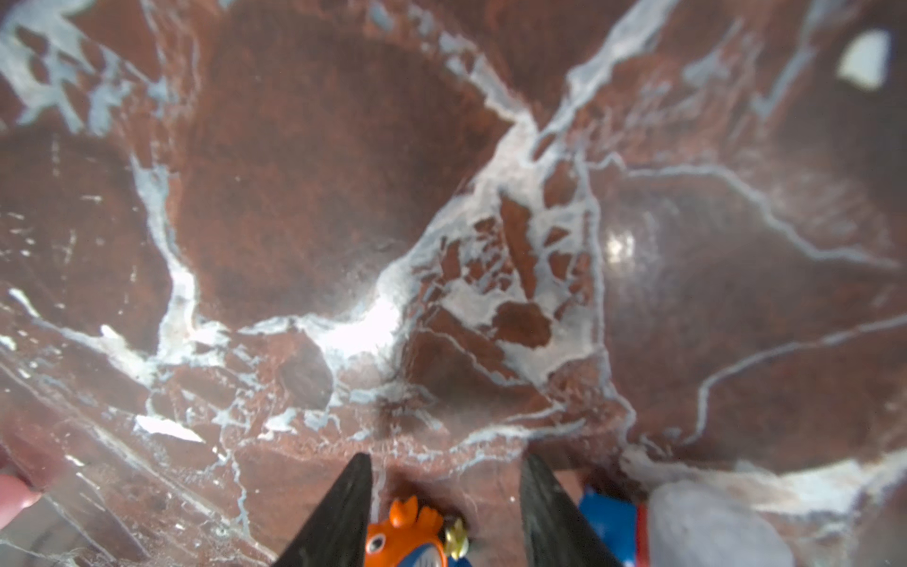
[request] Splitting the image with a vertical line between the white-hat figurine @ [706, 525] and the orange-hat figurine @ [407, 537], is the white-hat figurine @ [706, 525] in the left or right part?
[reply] right
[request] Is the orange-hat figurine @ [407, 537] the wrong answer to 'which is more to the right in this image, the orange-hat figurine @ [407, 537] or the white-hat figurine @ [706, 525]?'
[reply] yes
